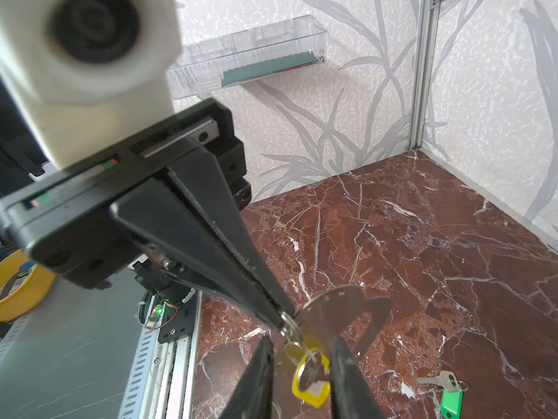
How do I get my jaws over to the green tag? Need all three directions. right: 8.3 inches, down: 11.0 inches, forward: 4.4 inches
